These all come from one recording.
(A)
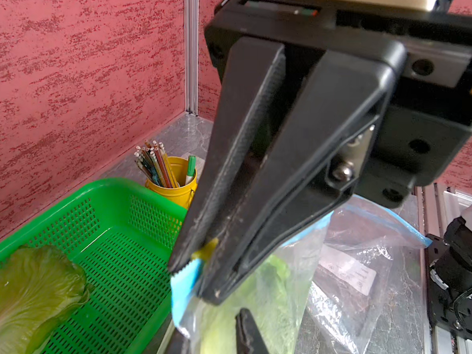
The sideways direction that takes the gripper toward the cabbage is left.
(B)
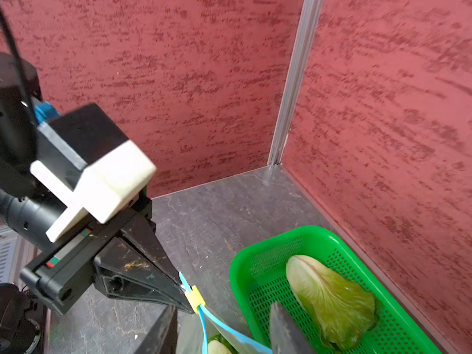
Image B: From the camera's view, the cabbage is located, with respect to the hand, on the right.
